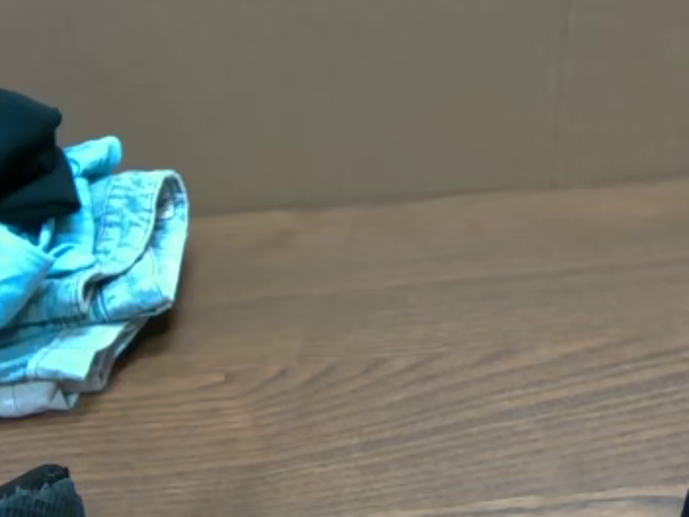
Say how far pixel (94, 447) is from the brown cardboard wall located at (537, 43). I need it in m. 0.474m.
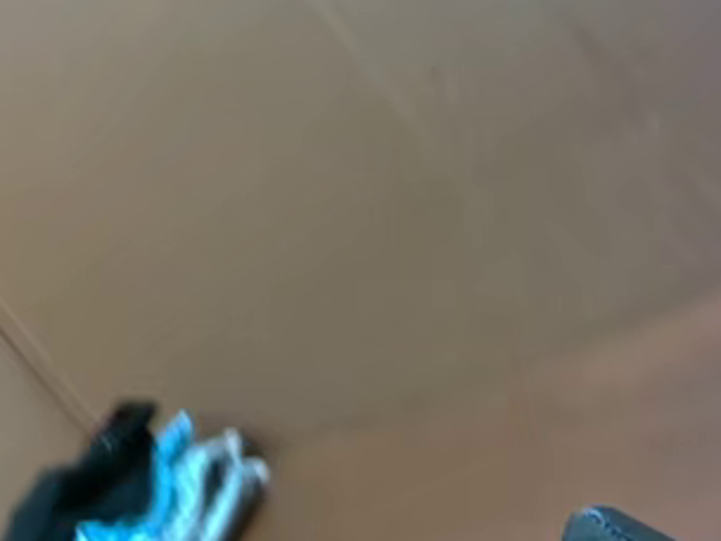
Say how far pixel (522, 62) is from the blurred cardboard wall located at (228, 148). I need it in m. 0.275m.
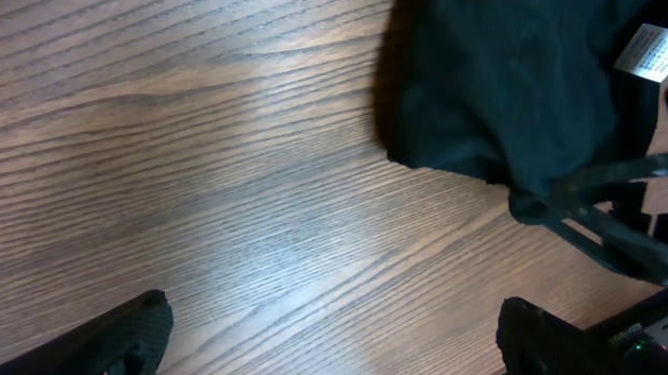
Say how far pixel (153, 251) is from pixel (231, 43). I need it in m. 0.132m.
